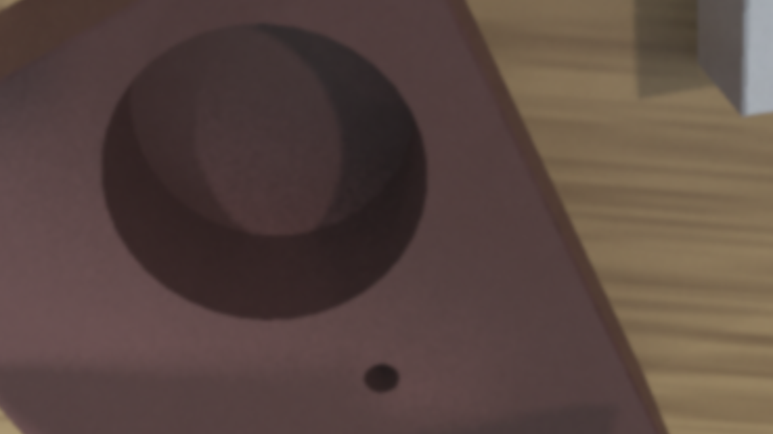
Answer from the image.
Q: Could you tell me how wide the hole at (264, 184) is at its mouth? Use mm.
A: 38 mm
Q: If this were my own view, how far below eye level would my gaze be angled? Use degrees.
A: 62 degrees
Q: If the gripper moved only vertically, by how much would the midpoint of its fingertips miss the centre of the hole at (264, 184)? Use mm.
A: 23 mm
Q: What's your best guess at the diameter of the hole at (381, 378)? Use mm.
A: 5 mm
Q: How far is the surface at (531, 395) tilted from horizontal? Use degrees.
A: 0 degrees
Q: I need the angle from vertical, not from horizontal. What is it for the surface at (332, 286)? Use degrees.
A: 0 degrees
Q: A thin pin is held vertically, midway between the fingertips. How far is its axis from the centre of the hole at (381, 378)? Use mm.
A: 11 mm
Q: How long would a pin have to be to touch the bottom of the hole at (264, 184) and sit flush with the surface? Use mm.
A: 22 mm
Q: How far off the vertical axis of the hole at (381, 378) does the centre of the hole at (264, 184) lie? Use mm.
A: 32 mm
